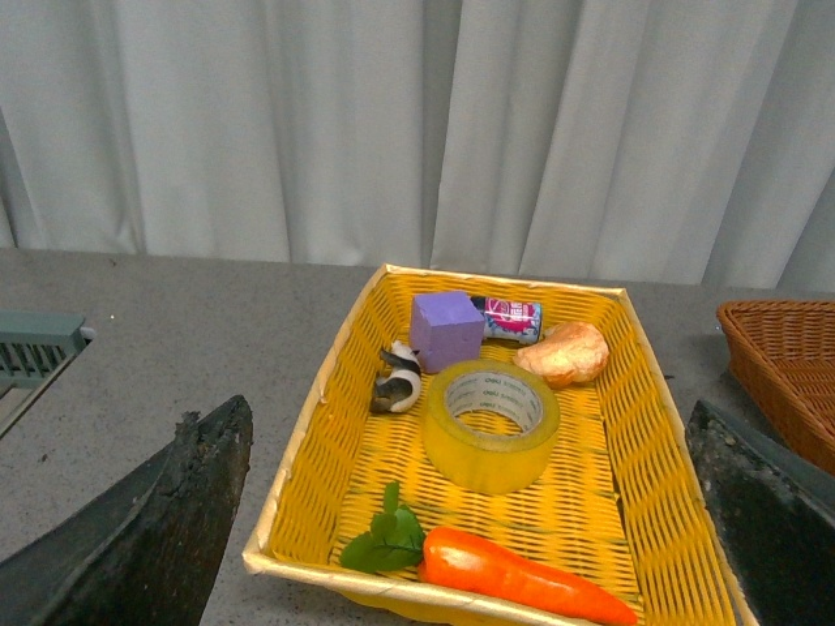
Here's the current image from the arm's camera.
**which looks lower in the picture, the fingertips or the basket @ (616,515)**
the basket @ (616,515)

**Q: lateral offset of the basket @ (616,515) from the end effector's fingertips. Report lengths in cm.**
right 14.6 cm

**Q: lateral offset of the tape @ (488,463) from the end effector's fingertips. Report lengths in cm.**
right 4.5 cm

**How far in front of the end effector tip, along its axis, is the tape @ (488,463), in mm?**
210 mm

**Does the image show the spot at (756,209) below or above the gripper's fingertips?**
above

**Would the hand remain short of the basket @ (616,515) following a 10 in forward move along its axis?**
no

